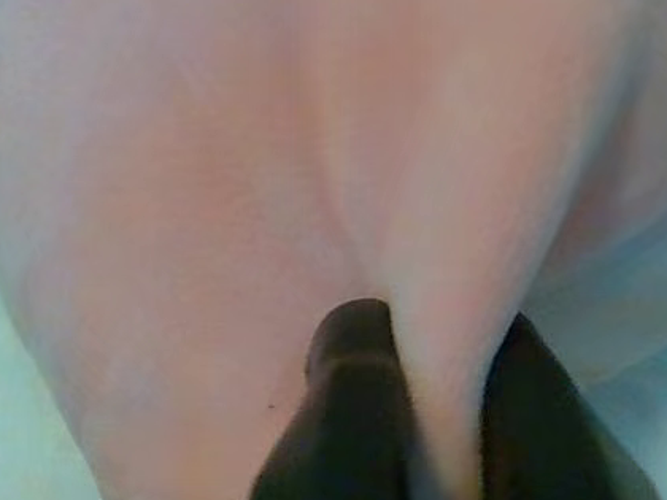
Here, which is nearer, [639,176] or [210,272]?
[639,176]

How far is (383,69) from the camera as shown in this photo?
96mm

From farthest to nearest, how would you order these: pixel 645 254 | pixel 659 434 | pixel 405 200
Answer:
1. pixel 659 434
2. pixel 645 254
3. pixel 405 200

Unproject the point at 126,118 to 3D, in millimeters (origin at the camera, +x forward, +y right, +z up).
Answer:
(126, -39, 25)

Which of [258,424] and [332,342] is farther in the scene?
[258,424]

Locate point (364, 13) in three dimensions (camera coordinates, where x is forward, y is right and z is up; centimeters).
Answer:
(10.0, 0.5, 3.6)

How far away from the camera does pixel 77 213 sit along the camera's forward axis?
5.14 inches

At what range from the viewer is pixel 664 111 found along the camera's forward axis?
0.280 ft

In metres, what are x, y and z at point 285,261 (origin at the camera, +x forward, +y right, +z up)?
(0.106, -0.008, -0.002)

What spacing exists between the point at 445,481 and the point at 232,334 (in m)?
0.052

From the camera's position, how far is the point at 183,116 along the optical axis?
0.119 m

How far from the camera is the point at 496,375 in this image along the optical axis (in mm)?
68

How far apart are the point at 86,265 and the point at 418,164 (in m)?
0.074

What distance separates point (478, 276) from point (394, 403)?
0.017 metres

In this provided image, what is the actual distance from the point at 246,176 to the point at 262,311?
0.023m

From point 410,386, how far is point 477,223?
2.0 cm

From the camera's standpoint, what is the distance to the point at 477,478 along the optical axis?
67 mm

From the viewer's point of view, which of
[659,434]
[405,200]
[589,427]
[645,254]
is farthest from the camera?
[659,434]

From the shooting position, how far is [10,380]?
0.900ft

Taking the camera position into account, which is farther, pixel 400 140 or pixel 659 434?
pixel 659 434

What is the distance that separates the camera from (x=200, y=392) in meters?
0.110

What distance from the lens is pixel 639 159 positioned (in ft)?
0.282
